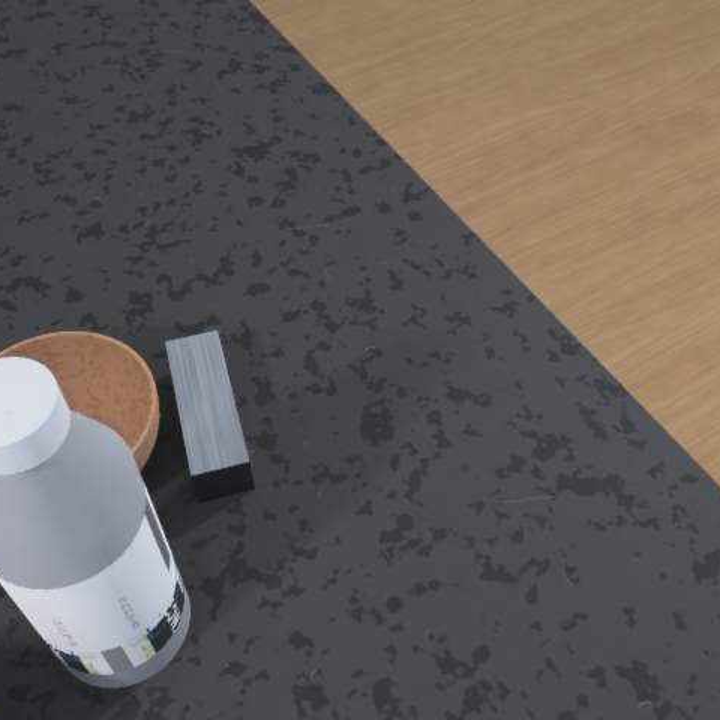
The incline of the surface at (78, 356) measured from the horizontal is 76 degrees.
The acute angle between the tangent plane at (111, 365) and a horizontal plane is 73 degrees.
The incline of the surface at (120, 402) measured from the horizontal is 50 degrees.
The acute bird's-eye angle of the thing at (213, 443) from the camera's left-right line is 74 degrees.
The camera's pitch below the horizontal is 52 degrees.
